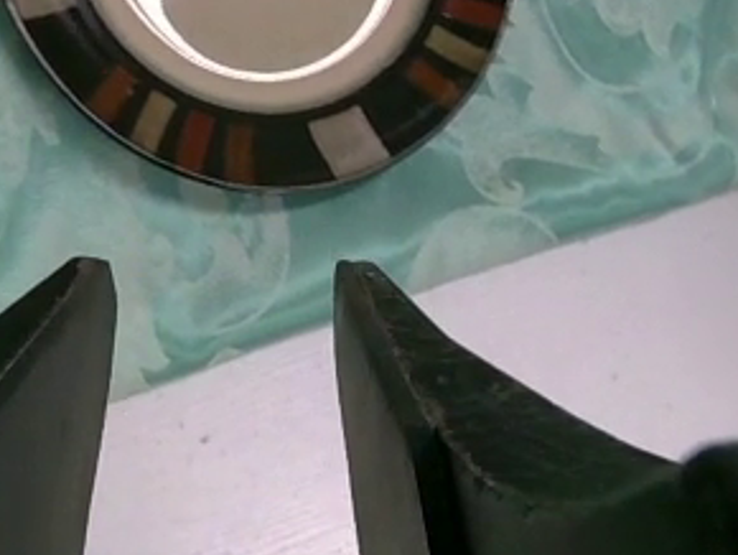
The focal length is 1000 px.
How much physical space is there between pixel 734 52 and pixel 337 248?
8.98 inches

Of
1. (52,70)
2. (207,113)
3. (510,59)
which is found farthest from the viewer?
(510,59)

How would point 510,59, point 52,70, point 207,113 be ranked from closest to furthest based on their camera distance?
point 52,70 < point 207,113 < point 510,59

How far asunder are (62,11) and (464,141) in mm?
180

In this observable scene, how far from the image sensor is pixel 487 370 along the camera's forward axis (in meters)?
0.102

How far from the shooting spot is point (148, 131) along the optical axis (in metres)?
0.367

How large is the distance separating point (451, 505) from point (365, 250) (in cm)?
35.1

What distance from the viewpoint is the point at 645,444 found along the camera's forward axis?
485 millimetres

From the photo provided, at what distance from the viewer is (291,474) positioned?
413mm

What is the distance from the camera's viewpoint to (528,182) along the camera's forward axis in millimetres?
448

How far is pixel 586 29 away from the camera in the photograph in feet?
1.510

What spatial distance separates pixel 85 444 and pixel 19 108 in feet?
0.874

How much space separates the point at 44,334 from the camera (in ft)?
0.349

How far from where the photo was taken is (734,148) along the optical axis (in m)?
0.487

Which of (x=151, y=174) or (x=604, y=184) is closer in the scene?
(x=151, y=174)

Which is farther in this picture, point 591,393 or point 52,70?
point 591,393

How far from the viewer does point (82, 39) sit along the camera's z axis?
358 mm

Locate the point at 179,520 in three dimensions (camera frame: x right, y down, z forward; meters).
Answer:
(-0.075, 0.094, 0.394)

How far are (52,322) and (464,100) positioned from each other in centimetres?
32.6

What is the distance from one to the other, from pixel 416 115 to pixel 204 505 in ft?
0.583

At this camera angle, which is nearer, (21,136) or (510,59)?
(21,136)

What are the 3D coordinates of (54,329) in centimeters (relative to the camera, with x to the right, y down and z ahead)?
(-3.5, 0.6, 10.9)

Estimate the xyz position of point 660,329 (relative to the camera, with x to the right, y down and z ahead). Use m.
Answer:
(0.135, 0.023, 0.488)
